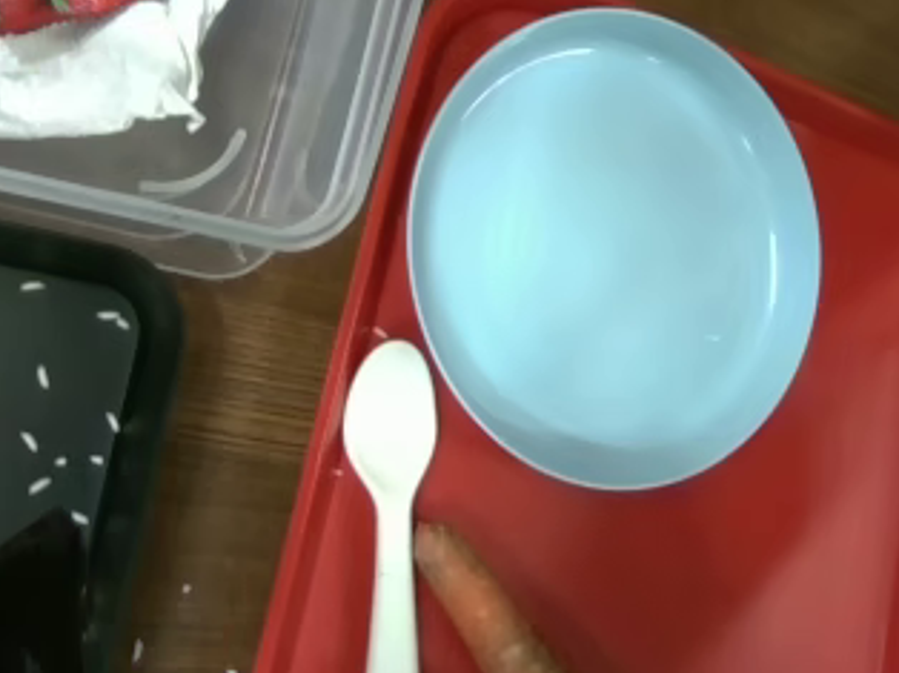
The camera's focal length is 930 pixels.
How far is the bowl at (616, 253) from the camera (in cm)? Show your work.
True size ≈ 18.6 cm
Edges: (614, 10), (614, 488)
Size in pixels = 488 − 10 = 478 px
Depth = focal length × true size / size in pixels = 930 × 18.6 / 478 = 36.2 cm
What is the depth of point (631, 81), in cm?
38.5
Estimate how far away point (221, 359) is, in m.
0.311
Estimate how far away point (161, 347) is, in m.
0.297
